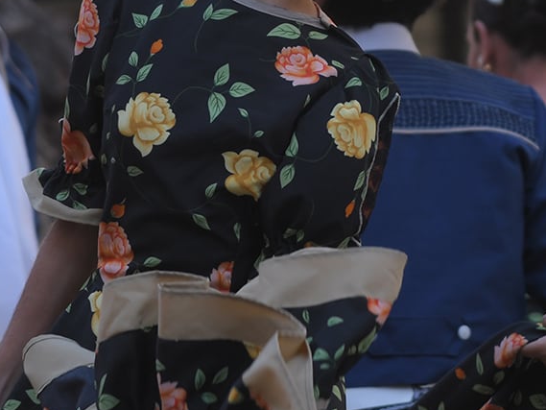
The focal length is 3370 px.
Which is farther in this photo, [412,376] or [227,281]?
[412,376]

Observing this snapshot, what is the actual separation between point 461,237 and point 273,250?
6.93 feet

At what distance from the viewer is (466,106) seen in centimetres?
655

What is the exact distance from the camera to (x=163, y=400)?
417 cm

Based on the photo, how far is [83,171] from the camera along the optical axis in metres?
4.72

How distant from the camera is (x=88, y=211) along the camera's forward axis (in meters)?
4.64

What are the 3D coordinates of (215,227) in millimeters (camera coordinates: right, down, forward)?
(-74, 28, 4313)

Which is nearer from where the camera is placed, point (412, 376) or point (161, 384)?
point (161, 384)

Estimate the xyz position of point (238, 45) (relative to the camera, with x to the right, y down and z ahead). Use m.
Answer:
(-0.05, -0.21, 4.41)

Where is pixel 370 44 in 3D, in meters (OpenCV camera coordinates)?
(0.19, -0.32, 6.65)

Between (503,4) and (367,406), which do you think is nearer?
(367,406)

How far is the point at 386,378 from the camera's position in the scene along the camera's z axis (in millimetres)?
6350

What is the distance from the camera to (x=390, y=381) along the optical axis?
6350 millimetres

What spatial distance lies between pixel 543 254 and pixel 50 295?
6.52 ft

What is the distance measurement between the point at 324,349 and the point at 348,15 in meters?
2.65

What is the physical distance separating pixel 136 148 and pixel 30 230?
3.86m

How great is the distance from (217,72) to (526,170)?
2327 millimetres

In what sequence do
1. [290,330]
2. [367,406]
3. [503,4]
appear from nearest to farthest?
[290,330], [367,406], [503,4]

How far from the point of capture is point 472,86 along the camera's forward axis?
6650mm

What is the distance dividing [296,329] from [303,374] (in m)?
0.05

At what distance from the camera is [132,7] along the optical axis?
457 cm

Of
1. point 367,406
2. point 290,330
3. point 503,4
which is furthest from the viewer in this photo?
point 503,4

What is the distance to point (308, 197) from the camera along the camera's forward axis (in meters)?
4.25
